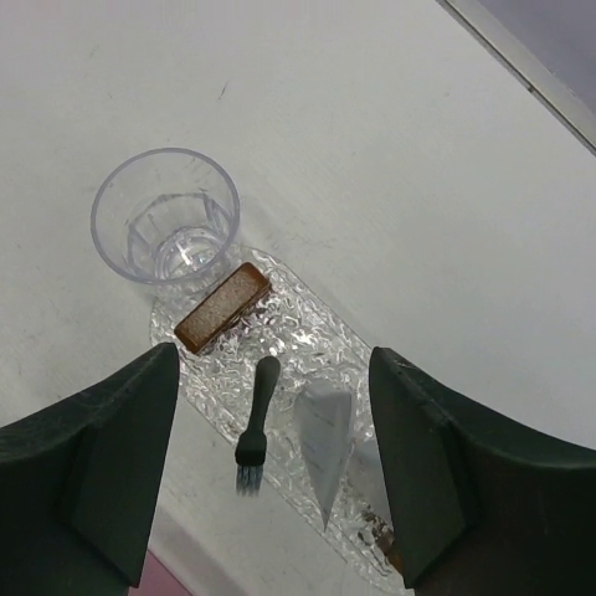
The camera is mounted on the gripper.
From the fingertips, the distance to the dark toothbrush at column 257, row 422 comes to 50mm.
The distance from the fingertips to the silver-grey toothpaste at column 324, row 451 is 65mm.
